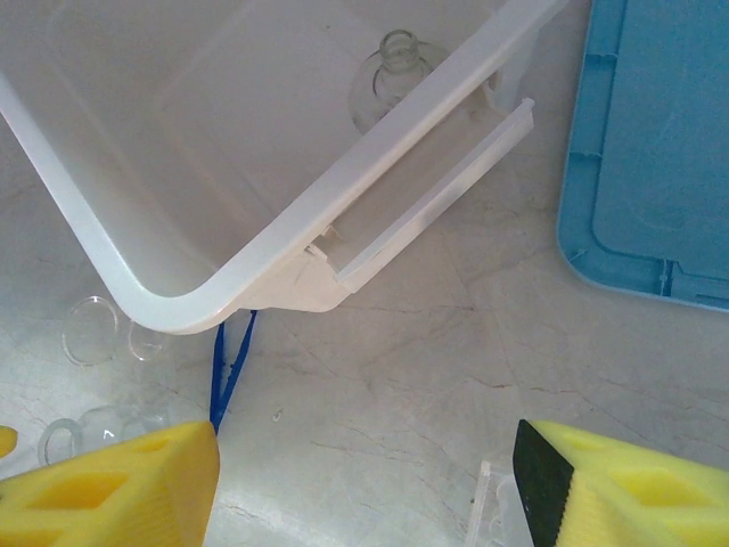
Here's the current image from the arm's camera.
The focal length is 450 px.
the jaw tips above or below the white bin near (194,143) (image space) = Below.
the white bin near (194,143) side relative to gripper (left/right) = Left.
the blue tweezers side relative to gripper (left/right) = Left.
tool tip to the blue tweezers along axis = 0.19 m.
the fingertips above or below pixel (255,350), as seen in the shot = Below.
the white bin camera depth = 0.39 m.
